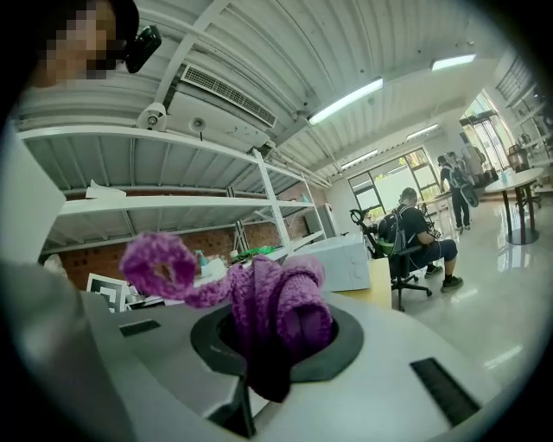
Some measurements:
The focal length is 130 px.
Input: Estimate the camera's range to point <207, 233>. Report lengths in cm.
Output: 123.7 cm
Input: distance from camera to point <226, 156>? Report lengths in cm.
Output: 95.4 cm
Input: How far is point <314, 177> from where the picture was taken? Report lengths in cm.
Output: 389.8 cm
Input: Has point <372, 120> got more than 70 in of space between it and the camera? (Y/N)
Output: Y
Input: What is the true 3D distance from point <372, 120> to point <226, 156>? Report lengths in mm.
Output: 3402 mm
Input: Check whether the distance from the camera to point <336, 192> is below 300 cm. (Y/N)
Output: N
